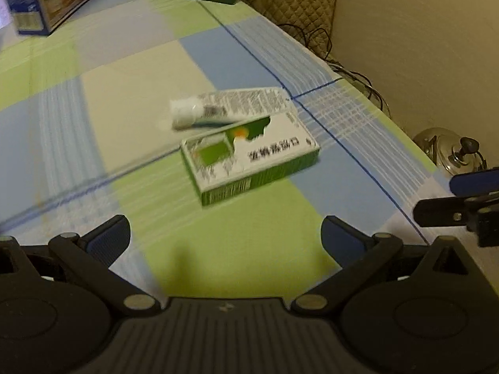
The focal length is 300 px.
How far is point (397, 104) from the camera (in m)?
0.76
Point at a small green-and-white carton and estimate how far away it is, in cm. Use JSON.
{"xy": [230, 160], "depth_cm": 23.4}
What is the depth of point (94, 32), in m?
0.39
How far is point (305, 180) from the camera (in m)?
0.26
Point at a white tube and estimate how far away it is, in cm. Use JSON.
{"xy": [219, 107], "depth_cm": 28.4}
